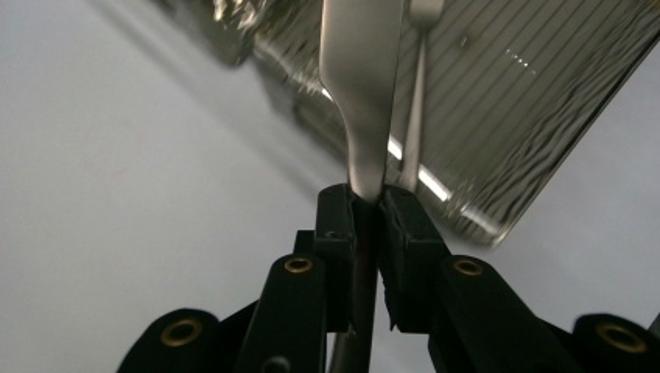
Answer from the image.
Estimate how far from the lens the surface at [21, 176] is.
9.1 in
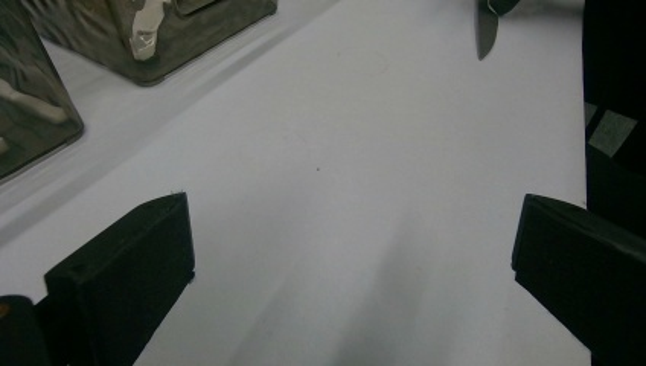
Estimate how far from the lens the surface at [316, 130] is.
8.1 in
